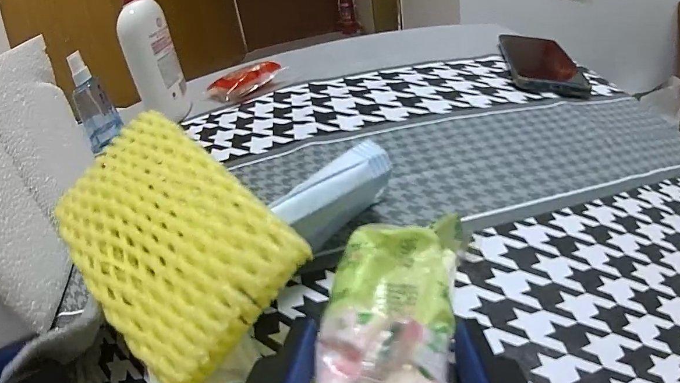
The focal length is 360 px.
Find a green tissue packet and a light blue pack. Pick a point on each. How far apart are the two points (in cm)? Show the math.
Green tissue packet: at (391, 304), depth ~ 11.1 cm
Light blue pack: at (339, 187), depth ~ 15.0 cm
Offset across the image ~ 4.7 cm
Depth offset = 15.0 - 11.1 = 3.9 cm
Straight-line distance = sqrt(offset across the image**2 + depth offset**2) = sqrt(4.7**2 + 3.9**2) = 6.1 cm
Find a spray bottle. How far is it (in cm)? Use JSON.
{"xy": [94, 105], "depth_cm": 29.3}
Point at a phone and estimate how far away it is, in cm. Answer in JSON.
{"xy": [545, 64], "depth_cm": 30.7}
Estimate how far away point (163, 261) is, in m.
0.098
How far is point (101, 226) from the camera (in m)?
0.096
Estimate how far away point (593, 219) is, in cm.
17.3
